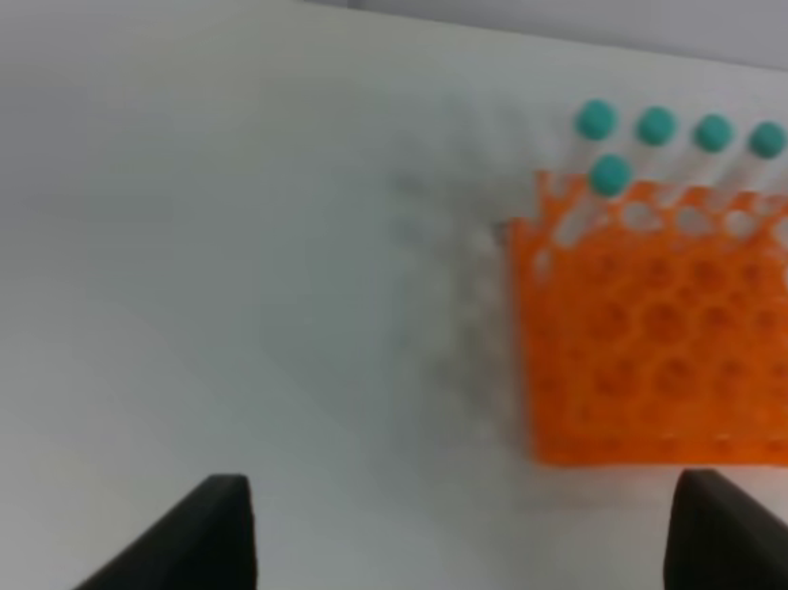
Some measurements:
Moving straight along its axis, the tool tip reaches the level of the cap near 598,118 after 0.356 metres.
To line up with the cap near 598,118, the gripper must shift right.
